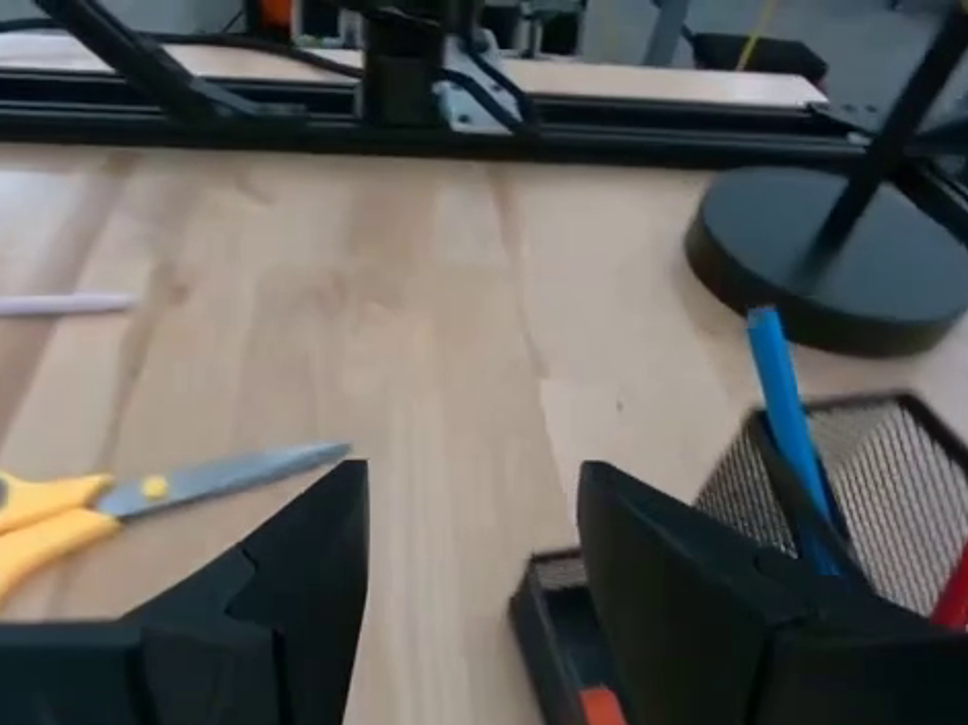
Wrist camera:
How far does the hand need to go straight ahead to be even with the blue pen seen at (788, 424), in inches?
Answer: 2.1 in.
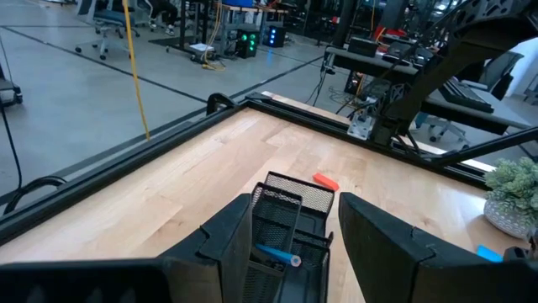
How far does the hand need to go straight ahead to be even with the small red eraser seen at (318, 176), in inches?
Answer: 14.9 in.
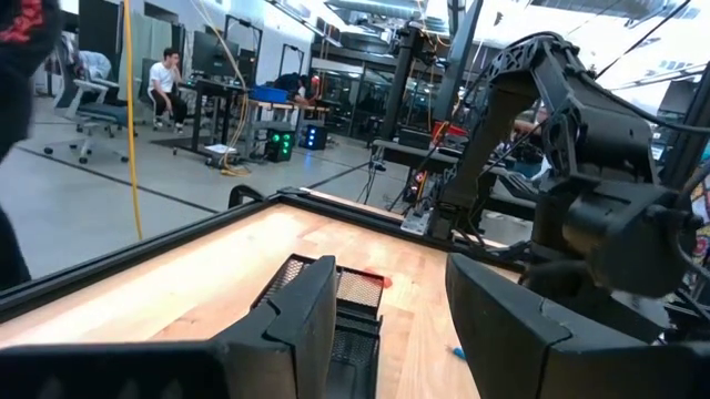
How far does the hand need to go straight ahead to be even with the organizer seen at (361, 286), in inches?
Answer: 11.8 in.
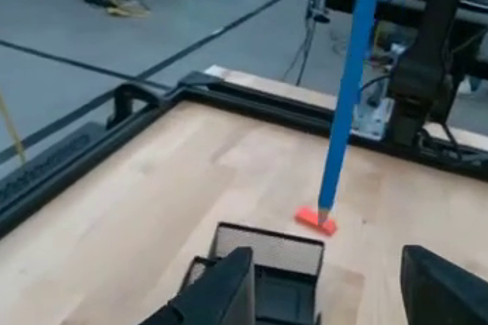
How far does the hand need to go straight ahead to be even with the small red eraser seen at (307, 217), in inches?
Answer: 15.7 in.
